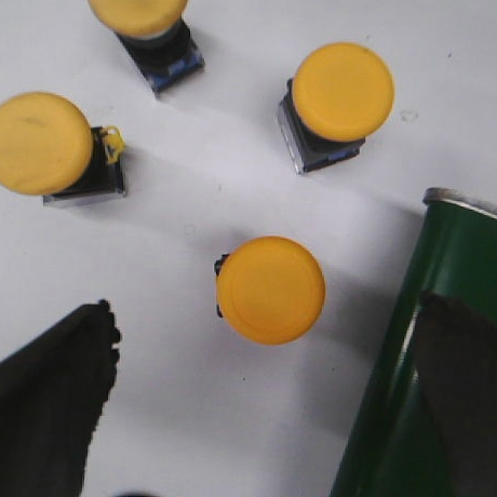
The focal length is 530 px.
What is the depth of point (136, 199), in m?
0.262
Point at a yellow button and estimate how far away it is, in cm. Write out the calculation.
Location: (344, 81)
Edges: (307, 127), (378, 56)
Span in pixels = sqrt((378 - 307)**2 + (127 - 56)**2) = 100 px
Real span ~ 3.8 cm
Depth = focal length * real span / span in pixels = 530 * 3.8 / 100 = 20.1 cm
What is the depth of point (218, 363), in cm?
25.6
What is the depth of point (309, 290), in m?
0.187
